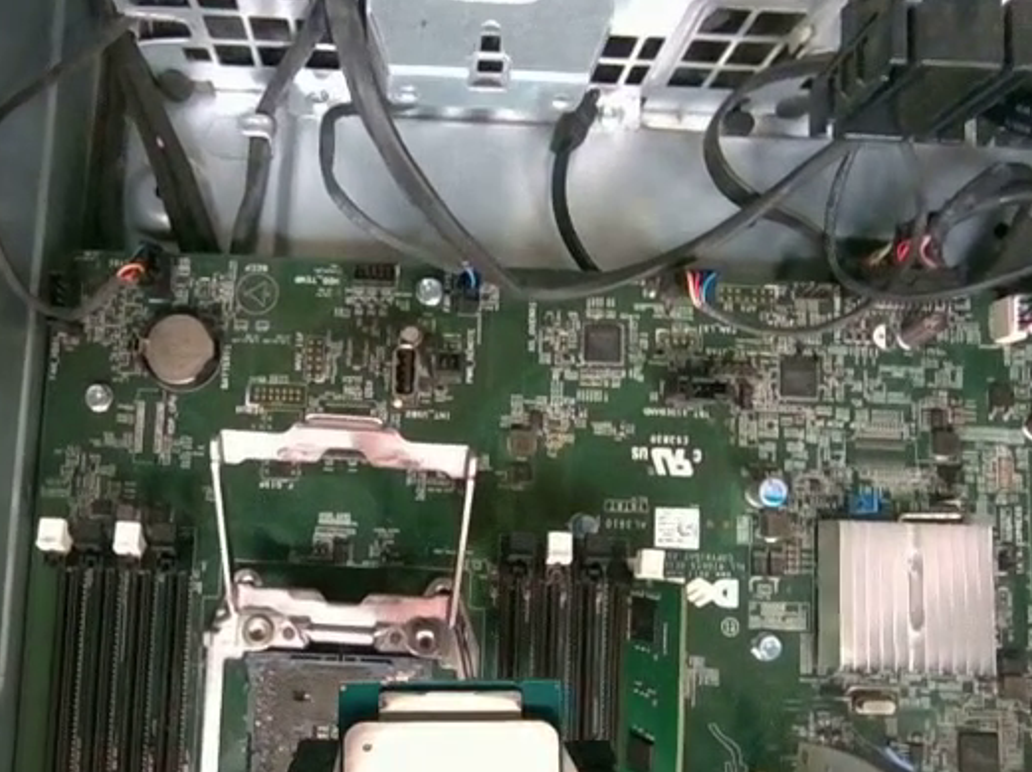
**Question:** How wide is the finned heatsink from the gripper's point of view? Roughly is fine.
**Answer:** 4 cm

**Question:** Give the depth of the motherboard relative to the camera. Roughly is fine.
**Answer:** 23 cm

